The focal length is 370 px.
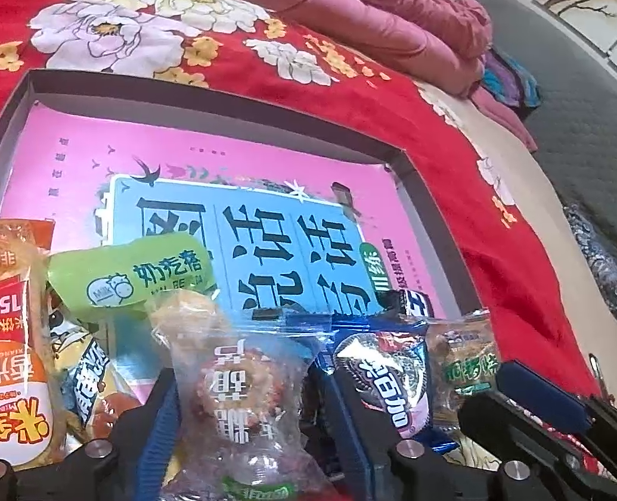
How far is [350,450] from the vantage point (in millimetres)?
81

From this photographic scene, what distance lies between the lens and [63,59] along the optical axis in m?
0.209

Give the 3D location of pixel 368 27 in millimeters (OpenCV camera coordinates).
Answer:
(126, -426, 605)

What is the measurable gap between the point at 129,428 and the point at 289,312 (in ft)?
0.398

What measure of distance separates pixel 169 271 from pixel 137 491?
99 mm

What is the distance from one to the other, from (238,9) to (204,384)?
45.2 centimetres

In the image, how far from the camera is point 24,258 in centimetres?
9.0

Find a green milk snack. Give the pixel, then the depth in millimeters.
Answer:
(128,280), 129 millimeters

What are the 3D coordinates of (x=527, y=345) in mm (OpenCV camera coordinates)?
(233, 91, 326)

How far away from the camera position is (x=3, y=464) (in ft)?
0.164

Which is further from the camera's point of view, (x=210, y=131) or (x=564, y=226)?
(x=564, y=226)

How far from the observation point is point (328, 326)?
0.152m

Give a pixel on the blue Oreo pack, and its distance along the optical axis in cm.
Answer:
(391,388), 14.0 cm

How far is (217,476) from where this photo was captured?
0.310ft

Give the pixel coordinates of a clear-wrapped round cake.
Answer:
(242, 392)

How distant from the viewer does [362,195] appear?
0.289m

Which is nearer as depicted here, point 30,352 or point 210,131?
point 30,352

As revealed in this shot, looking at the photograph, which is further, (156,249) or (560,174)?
(560,174)

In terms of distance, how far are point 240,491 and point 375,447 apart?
49mm

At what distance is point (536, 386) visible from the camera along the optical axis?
0.486ft
